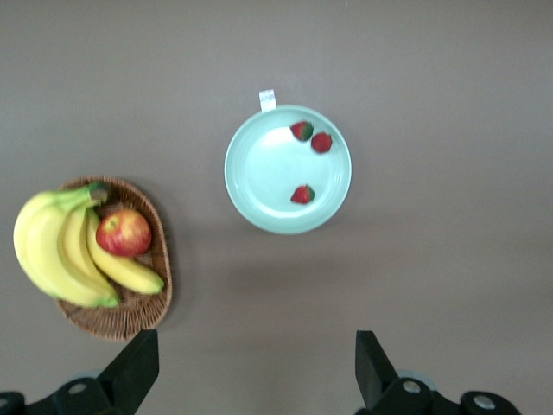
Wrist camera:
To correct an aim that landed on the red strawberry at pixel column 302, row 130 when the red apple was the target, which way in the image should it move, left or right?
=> left
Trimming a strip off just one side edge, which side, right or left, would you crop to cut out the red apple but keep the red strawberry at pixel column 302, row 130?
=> left
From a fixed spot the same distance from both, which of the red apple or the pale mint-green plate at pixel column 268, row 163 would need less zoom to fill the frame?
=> the pale mint-green plate
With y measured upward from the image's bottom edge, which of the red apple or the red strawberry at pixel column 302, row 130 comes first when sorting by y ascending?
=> the red apple
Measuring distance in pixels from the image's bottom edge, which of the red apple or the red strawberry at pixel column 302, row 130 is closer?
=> the red apple
